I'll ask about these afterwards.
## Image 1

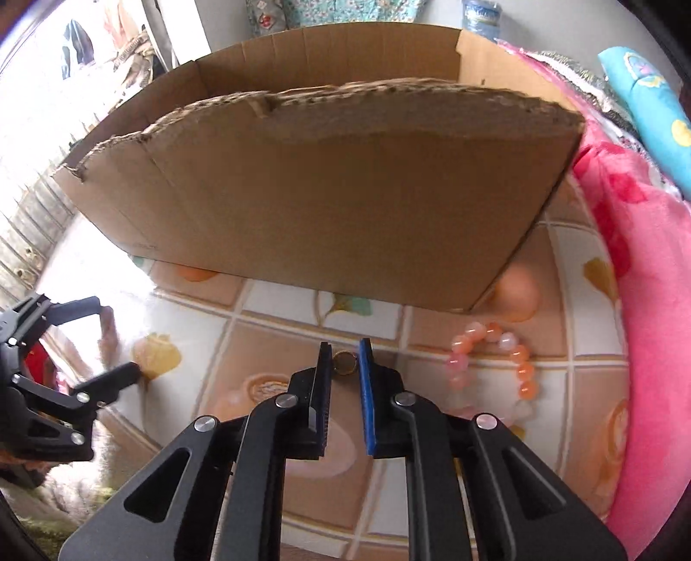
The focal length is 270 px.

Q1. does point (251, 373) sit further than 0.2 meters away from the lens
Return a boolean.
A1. False

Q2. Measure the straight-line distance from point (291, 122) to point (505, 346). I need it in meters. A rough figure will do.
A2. 0.13 meters

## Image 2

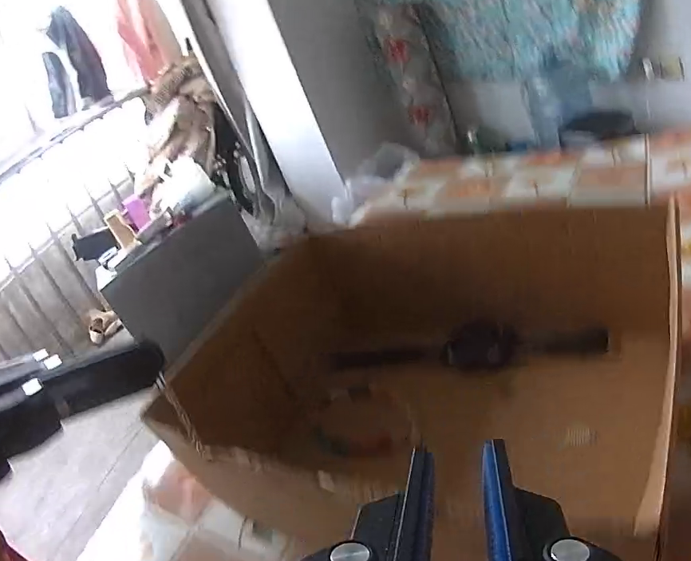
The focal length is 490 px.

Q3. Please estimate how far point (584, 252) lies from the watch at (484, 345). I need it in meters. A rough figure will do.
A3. 0.10 meters

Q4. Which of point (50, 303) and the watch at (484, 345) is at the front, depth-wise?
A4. The watch at (484, 345)

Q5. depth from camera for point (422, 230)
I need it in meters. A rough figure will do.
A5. 0.36 meters

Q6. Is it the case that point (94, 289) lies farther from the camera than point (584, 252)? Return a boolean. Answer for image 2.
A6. True

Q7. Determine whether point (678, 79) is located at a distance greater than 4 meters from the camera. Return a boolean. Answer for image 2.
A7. False

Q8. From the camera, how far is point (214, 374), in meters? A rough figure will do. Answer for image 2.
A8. 0.35 meters

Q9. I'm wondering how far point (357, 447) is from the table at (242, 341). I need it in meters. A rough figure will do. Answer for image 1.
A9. 0.08 meters

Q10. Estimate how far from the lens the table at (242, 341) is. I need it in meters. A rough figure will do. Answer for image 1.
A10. 0.14 meters

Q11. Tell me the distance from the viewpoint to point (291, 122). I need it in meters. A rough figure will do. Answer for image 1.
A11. 0.06 meters

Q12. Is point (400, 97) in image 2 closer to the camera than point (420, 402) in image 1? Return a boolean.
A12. False

